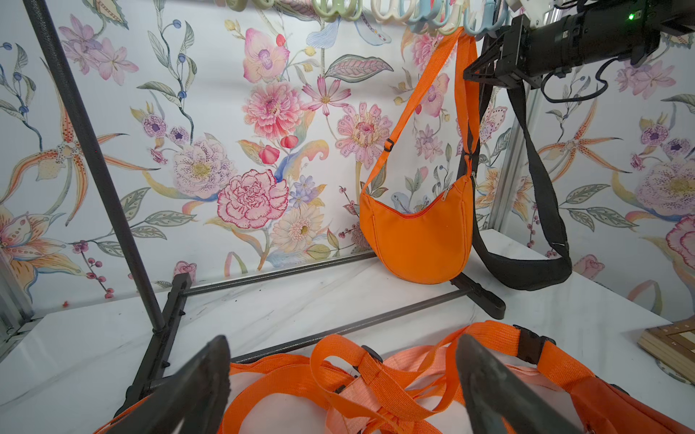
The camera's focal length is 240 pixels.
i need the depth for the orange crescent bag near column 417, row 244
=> Depth: 53.1 centimetres.
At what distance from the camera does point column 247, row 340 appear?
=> The depth is 40.4 centimetres.
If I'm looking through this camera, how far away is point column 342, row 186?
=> I'd estimate 62.0 centimetres.
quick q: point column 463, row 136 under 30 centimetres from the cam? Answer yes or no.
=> no
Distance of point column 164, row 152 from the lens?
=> Around 46.5 centimetres.
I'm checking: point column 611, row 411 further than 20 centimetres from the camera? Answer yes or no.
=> yes
